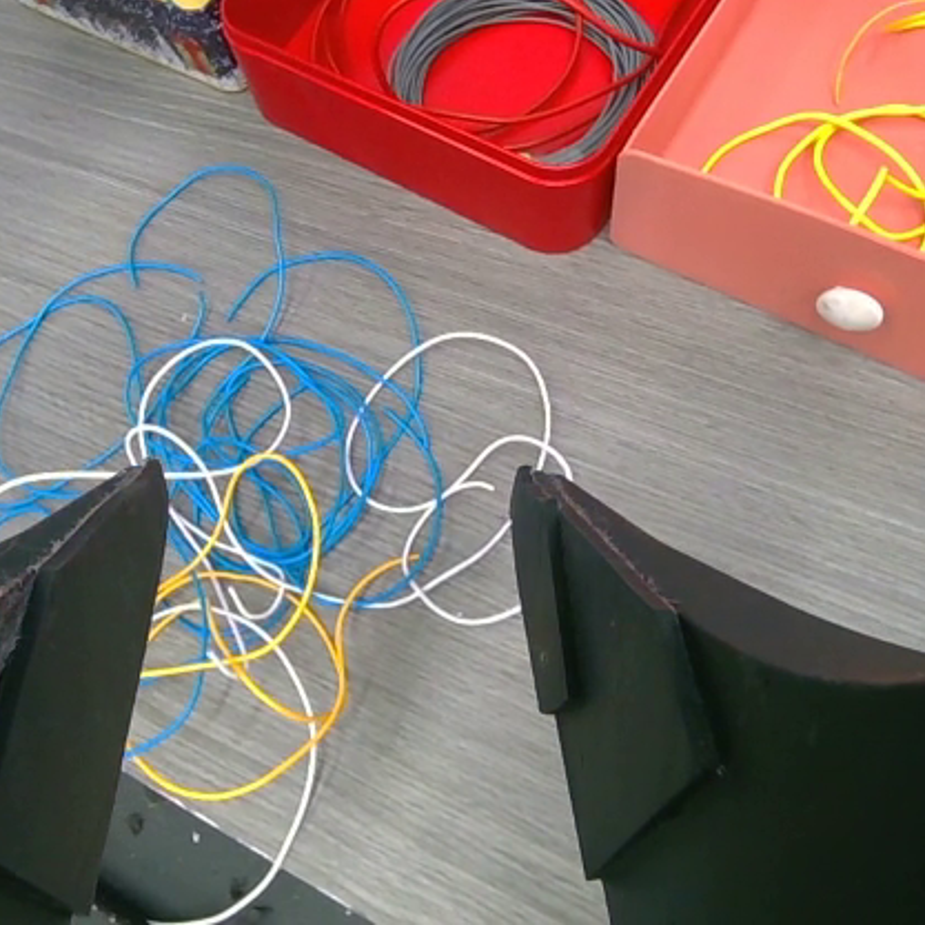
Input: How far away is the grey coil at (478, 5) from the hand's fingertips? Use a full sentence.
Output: The grey coil at (478, 5) is located 33.1 centimetres from the end effector's fingertips.
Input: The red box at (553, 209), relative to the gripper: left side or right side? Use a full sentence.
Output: Relative to the gripper, the red box at (553, 209) is on the right.
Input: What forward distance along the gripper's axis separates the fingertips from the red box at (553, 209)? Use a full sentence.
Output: In the pointing direction, the distance still to close between the jaws and the red box at (553, 209) is 18.8 centimetres.
